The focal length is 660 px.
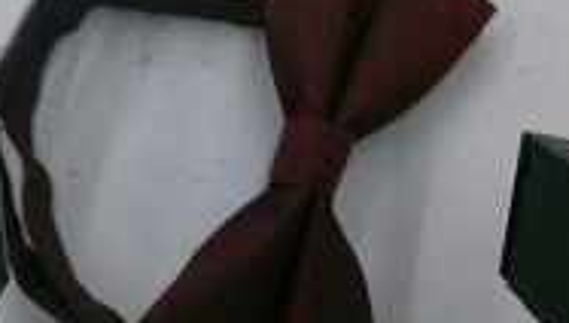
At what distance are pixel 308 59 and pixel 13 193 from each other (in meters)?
0.086

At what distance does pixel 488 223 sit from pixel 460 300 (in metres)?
0.019

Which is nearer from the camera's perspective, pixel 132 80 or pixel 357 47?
pixel 357 47

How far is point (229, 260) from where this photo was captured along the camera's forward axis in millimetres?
134

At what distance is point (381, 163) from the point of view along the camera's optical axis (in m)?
0.166

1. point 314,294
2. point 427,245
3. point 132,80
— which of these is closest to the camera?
point 314,294

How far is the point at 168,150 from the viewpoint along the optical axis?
0.173 metres

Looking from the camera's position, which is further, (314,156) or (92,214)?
(92,214)

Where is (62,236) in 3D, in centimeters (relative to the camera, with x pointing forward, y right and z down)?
(16.7, -5.8, 2.0)

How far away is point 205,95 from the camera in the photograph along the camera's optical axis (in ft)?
0.579

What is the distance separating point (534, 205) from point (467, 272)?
0.191 ft

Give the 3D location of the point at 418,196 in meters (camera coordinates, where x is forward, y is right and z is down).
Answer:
(0.163, 0.031, 0.008)

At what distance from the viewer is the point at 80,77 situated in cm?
18.2

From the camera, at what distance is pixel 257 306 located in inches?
5.35

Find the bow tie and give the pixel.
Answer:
(314,193)

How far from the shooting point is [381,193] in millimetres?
164

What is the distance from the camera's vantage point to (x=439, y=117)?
16.9cm

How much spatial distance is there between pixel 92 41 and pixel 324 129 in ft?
0.267
